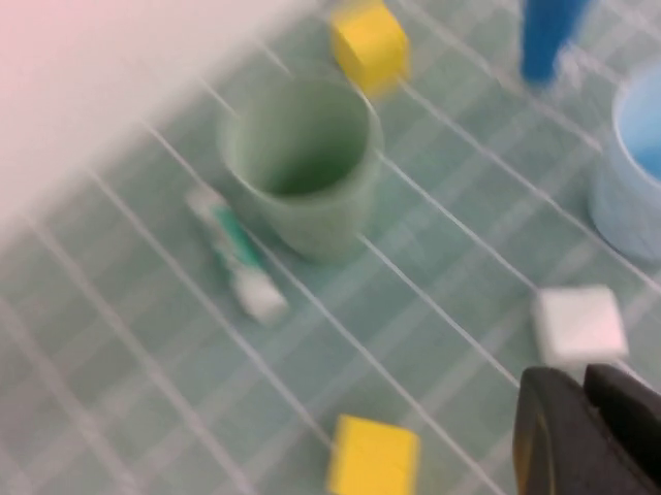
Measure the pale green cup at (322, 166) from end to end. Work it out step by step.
True span ≈ 8.9 cm
Opposite edges: (267, 93), (365, 224)
Span in the image = √((365 − 267)² + (224 − 93)²) = 164 px
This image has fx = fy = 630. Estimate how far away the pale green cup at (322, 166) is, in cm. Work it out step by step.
Distance from the camera = focal length × true span ÷ span in the image = 630 × 8.9 ÷ 164 = 34.2 cm
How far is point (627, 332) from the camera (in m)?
0.35
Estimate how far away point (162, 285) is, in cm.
39.4
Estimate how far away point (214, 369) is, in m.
0.37
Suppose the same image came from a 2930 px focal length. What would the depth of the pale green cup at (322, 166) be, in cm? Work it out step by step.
Distance from the camera = focal length × true span ÷ span in the image = 2930 × 8.9 ÷ 164 = 159.0 cm
